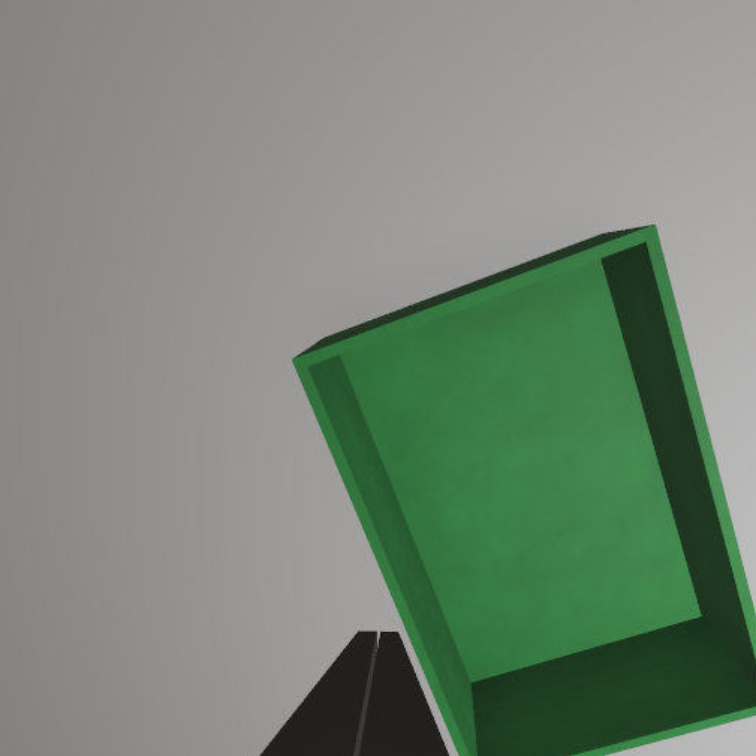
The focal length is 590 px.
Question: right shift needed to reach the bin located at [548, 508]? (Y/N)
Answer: Y

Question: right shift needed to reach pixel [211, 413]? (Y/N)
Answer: N

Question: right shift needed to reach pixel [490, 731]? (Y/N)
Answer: Y

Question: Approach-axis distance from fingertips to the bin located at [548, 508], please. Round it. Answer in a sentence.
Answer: The bin located at [548, 508] lies ahead of the gripper tips, along the gripper axis, by 25 centimeters.

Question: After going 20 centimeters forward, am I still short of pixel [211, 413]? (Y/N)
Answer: Y

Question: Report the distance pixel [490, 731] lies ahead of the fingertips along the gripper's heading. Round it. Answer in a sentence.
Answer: Along the gripper's pointing direction, pixel [490, 731] lies ahead of the fingertips by 20 centimeters.

